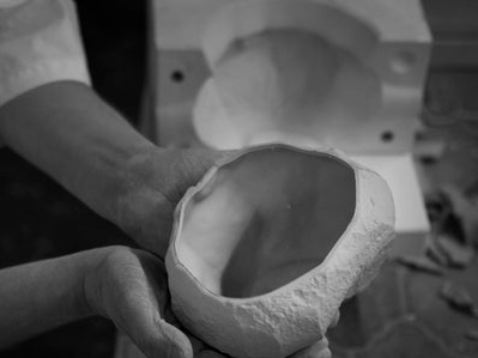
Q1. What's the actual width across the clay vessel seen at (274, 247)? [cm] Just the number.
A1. 19.5

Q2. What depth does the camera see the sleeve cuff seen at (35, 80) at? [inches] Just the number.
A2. 45.3

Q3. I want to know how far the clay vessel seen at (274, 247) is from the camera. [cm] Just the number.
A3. 111.6

